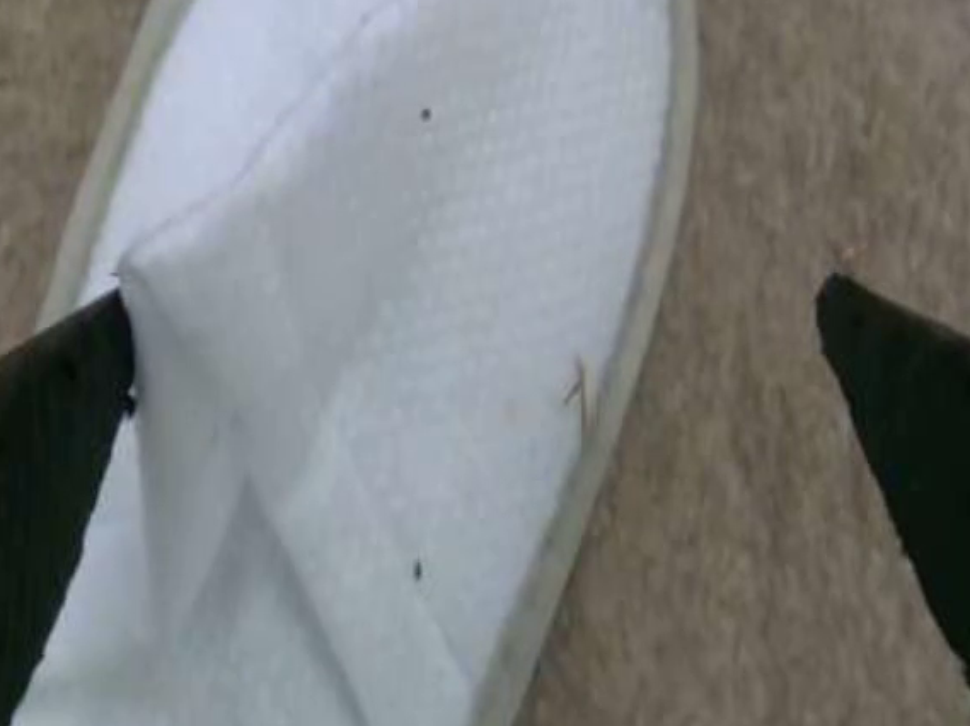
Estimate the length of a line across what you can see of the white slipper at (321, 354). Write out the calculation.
True size ≈ 10.6 cm
Opposite edges: (53, 284), (616, 433)
Size in the image = √((616 - 53)² + (433 - 284)²) = 582 px
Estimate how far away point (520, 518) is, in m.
0.142
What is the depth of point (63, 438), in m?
0.096
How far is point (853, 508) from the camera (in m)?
0.162
